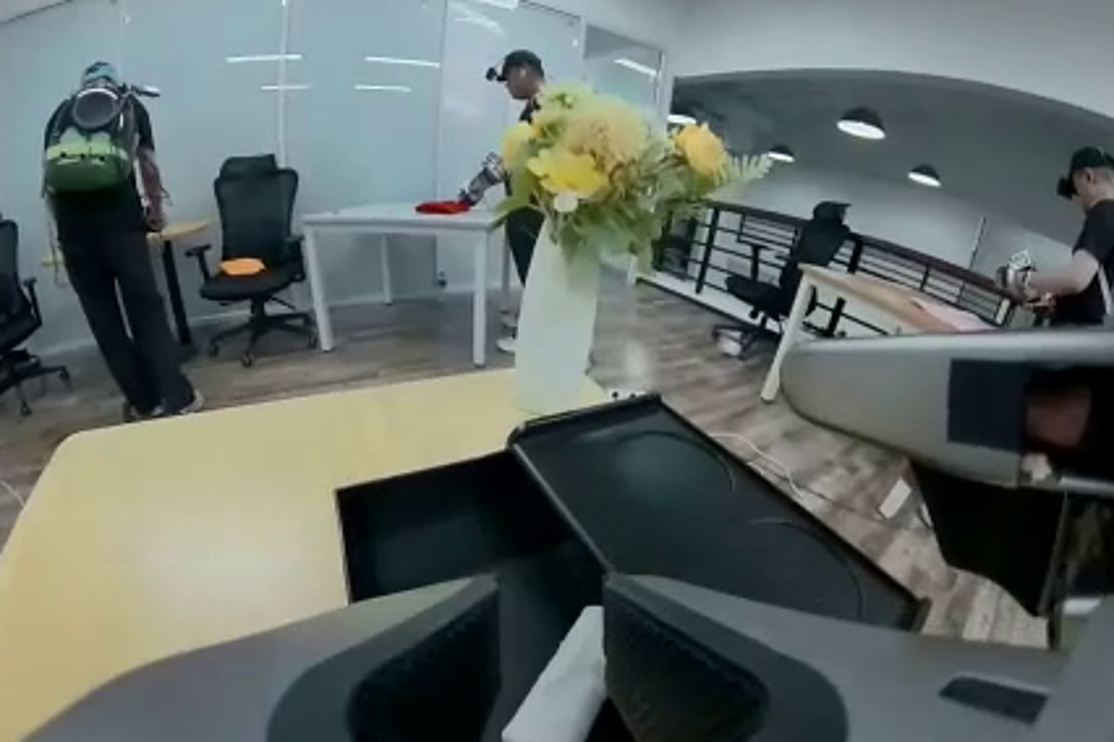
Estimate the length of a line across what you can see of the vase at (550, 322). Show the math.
Physical span ≈ 6.2 cm
Edges: (519, 317), (591, 329)
Span in pixels = √((591 - 519)² + (329 - 317)²) = 73 px
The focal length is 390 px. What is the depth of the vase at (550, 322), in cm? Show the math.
Depth = focal length · physical span / span in pixels = 390 · 6.2 / 73 = 33.1 cm
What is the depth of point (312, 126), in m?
2.001
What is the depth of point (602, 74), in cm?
286.8
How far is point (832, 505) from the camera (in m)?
1.314
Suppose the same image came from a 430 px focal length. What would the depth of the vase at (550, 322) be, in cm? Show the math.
Depth = focal length · physical span / span in pixels = 430 · 6.2 / 73 = 36.5 cm
